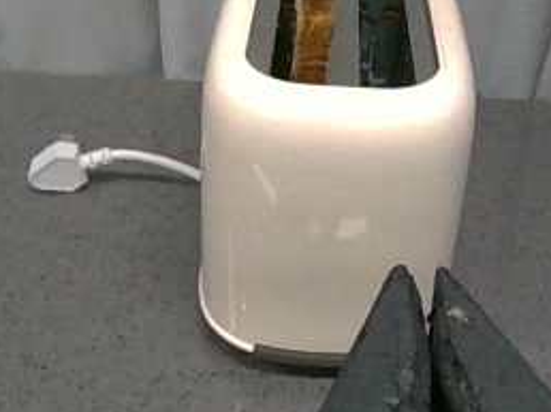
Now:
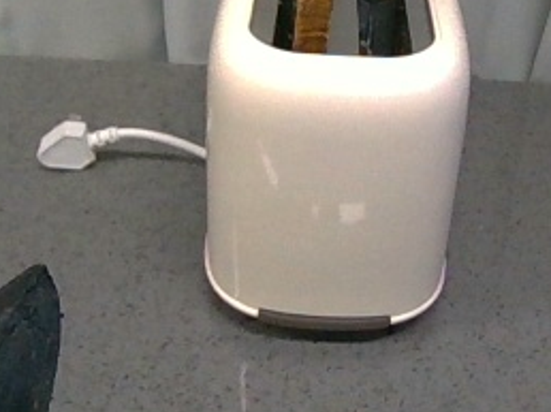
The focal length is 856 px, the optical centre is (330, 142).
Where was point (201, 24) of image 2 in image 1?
[198, 39]
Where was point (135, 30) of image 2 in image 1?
[131, 44]
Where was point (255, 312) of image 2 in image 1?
[250, 348]
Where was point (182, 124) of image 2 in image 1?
[177, 144]
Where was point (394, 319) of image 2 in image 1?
hidden
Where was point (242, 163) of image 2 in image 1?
[238, 195]
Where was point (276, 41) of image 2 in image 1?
[274, 67]
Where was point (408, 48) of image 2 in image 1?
[411, 74]
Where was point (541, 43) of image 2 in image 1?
[546, 61]
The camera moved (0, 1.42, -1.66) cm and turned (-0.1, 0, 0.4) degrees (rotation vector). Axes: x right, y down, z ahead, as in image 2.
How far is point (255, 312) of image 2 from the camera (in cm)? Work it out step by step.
Match in image 1: (250, 348)
Lens distortion: small
Without the rotation = (250, 348) rotated by (0.1, 0, -0.4) degrees = (251, 347)
Shift in y = 347 - 312 = 35 px
Pixels from centre = 347 - 142 = 205 px
Depth = (focal length * move down - pixels from centre * move ahead) / shift = (856 * 1.42 - 205 * (-1.66)) / 35 = (1215.52 - (-340.3)) / 35 = 1555.82 / 35 = 44.5 cm
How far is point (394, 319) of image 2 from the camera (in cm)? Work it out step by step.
Match in image 1: hidden, so can't triangulate
Estimated depth ≈ 45.3 cm
